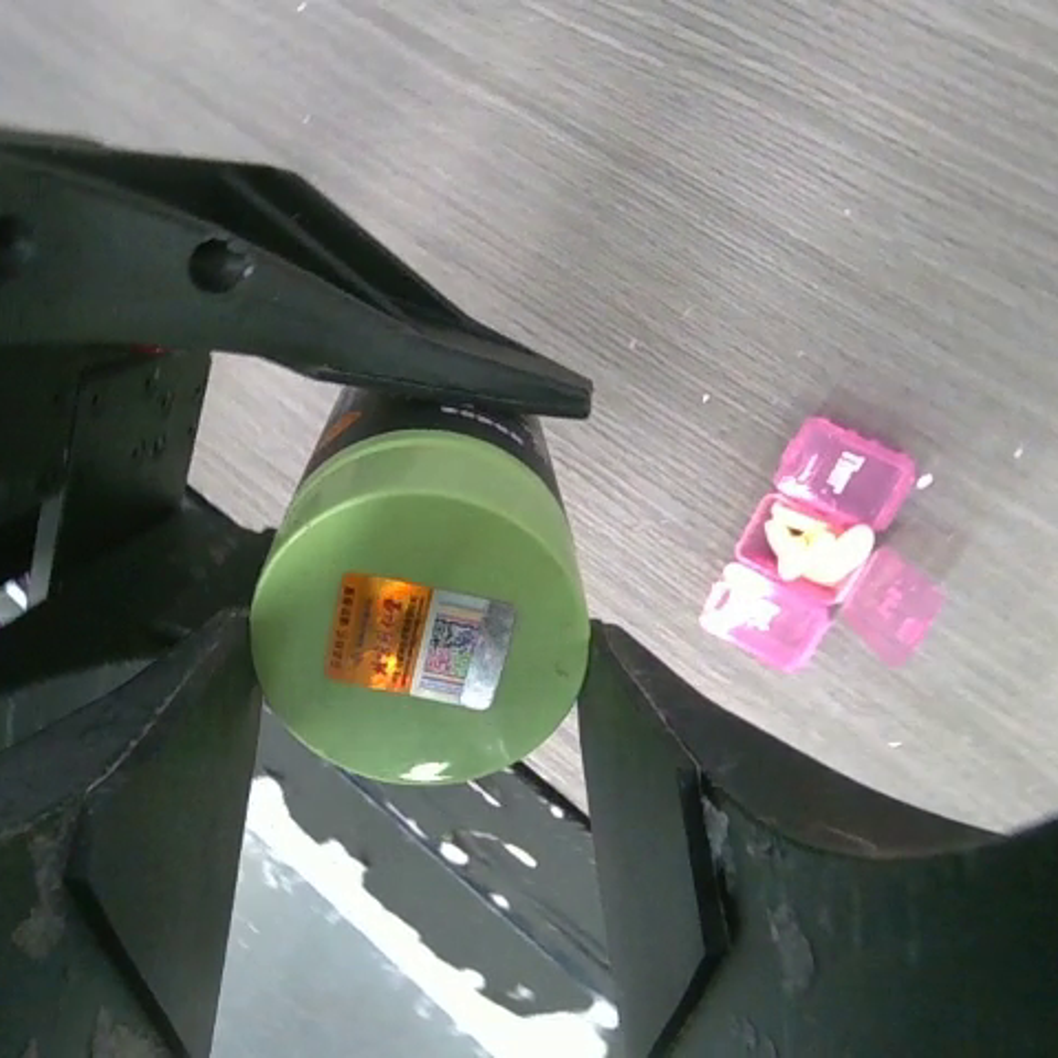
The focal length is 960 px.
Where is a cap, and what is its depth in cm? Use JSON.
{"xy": [422, 596], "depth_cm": 13.4}
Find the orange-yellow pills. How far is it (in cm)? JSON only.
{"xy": [814, 538], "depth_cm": 32.8}
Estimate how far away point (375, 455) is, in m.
0.141
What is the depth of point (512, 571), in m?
0.132
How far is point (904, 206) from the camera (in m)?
0.316
